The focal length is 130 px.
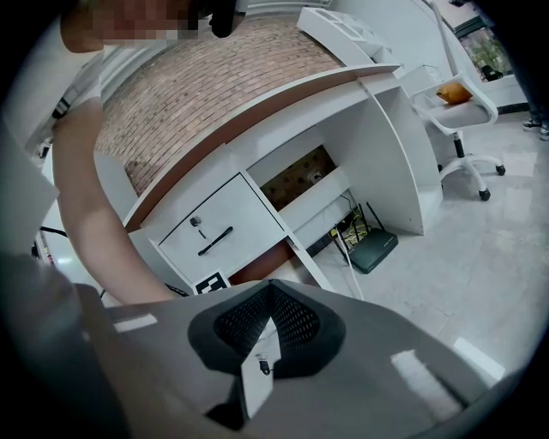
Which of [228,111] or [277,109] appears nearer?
[277,109]

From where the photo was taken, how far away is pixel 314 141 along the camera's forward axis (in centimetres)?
68.7

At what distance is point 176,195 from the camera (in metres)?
0.26

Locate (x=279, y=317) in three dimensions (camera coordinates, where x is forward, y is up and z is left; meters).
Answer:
(0.090, -0.081, -0.004)

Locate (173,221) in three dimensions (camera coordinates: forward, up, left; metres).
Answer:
(0.275, -0.007, 0.250)

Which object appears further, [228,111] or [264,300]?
[228,111]

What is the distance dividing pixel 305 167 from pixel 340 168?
23.1 cm

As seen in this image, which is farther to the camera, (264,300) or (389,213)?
(389,213)

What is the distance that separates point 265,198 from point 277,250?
224 millimetres

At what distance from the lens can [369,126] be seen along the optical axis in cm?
36.3

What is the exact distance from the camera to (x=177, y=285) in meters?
0.56

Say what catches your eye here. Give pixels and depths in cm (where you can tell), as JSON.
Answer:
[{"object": "office chair", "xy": [459, 103]}, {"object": "router", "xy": [377, 249], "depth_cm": 53.7}]

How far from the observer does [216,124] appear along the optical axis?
199mm

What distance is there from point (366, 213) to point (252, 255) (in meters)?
0.77

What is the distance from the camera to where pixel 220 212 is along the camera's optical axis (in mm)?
290

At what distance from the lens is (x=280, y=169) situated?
0.71 meters

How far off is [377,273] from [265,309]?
65.1cm

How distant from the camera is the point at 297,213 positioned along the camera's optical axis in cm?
74.2
